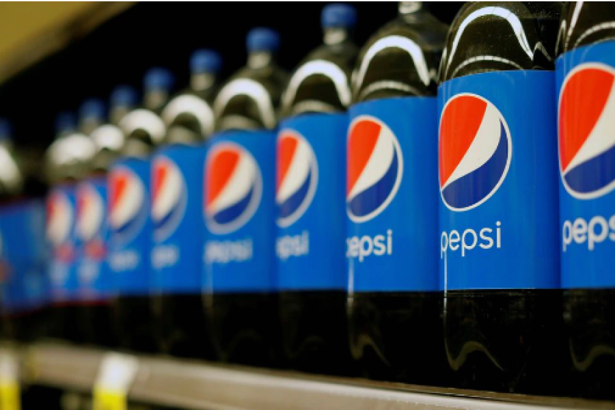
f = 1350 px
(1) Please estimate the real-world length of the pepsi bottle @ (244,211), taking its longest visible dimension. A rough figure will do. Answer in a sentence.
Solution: It's 293 mm long.
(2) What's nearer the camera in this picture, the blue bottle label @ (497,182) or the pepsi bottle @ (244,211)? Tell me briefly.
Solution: Closer: the blue bottle label
